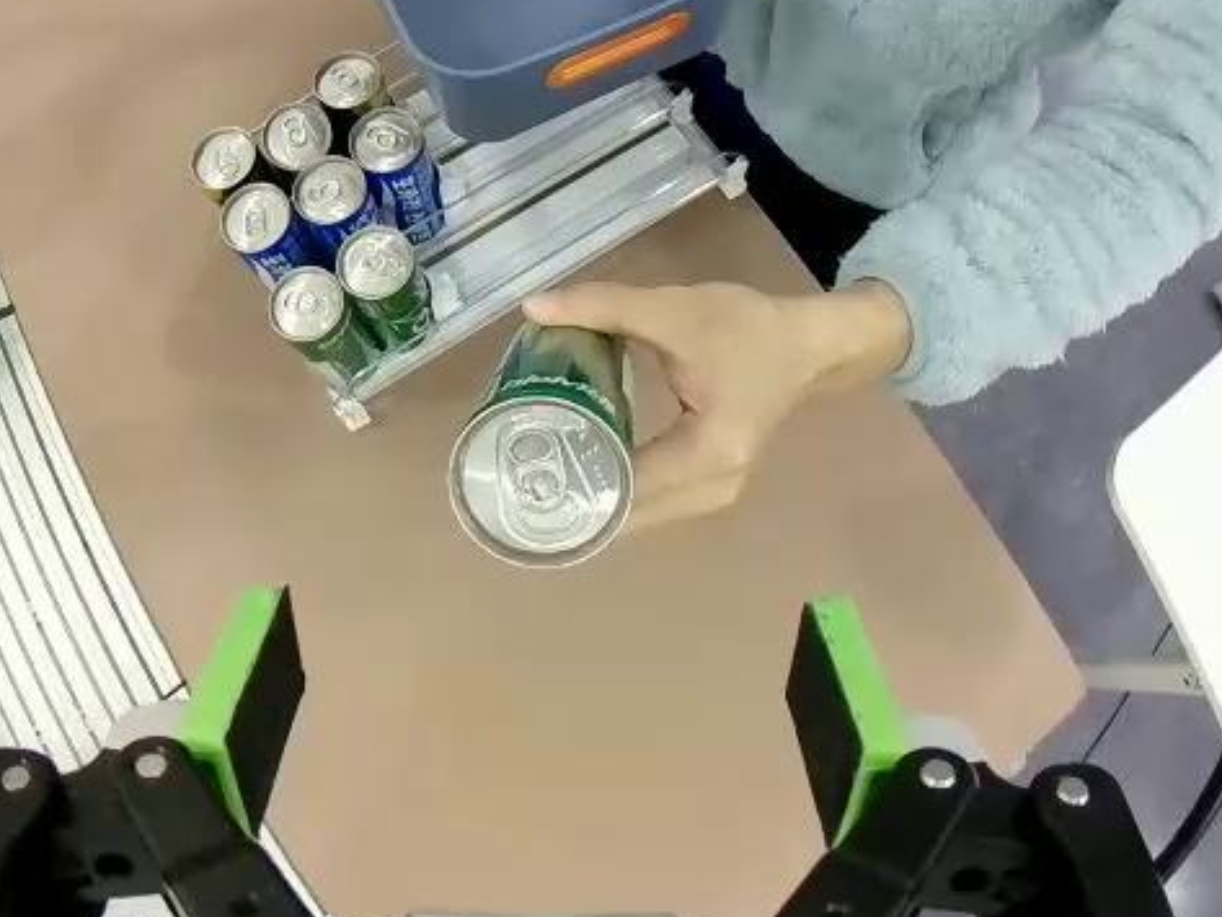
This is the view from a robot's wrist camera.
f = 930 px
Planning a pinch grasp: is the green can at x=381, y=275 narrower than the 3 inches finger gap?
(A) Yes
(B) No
A
